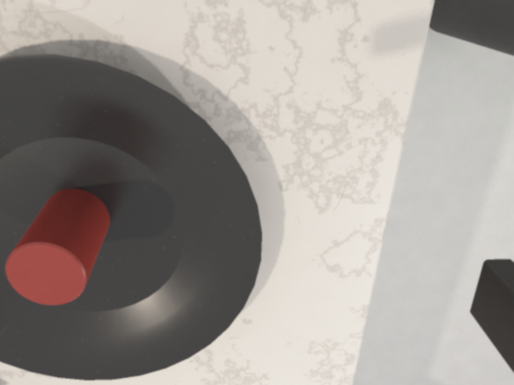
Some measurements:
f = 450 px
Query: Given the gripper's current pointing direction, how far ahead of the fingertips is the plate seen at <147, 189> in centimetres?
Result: 15.4
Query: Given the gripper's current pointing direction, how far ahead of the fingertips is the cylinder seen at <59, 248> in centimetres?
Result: 9.9
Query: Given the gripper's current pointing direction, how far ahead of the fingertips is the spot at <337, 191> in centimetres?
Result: 16.1
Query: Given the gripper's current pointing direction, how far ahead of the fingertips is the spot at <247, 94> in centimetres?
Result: 15.8
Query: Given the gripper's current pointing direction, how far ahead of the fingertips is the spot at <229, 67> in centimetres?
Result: 15.8
